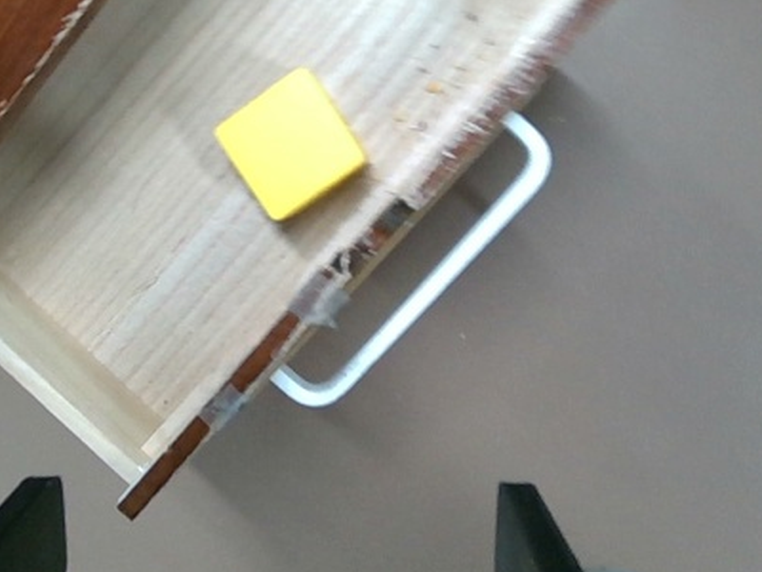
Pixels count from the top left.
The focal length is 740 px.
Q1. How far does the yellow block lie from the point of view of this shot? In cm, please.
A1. 31.8 cm

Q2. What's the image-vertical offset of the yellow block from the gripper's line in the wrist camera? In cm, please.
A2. Up 7.9 cm

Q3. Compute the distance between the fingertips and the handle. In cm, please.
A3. 18.1 cm

